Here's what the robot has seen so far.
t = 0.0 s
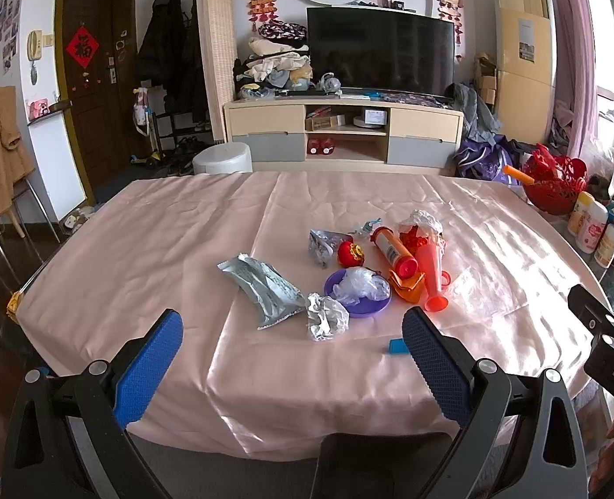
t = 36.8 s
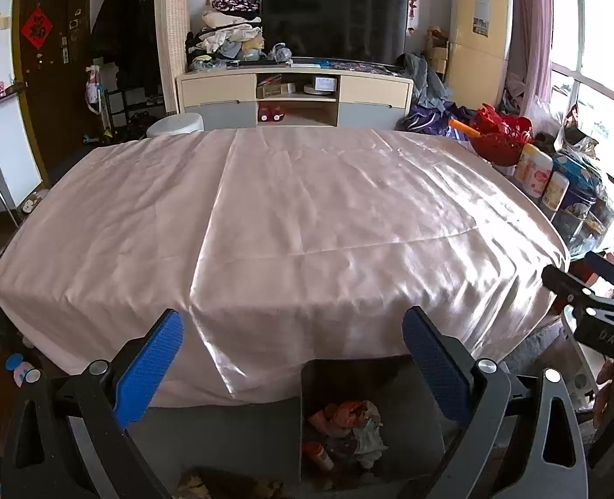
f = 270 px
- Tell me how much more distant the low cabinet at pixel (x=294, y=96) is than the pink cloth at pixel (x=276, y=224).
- 116.3 centimetres
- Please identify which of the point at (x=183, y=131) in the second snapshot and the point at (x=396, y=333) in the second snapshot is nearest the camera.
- The point at (x=396, y=333) in the second snapshot
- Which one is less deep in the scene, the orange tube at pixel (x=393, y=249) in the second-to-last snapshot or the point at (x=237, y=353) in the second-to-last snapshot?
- The point at (x=237, y=353) in the second-to-last snapshot
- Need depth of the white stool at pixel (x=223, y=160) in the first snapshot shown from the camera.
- 123.6 centimetres
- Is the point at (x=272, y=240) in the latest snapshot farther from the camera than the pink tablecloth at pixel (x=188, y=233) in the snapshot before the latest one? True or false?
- False
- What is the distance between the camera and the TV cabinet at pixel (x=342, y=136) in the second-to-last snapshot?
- 166.6 centimetres
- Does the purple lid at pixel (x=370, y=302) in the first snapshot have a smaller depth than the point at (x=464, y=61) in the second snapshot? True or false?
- True
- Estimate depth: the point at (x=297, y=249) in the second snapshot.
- 30.5 centimetres
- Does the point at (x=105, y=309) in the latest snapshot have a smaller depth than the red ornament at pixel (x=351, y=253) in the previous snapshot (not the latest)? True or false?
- True
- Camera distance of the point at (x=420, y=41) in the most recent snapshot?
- 156.1 centimetres
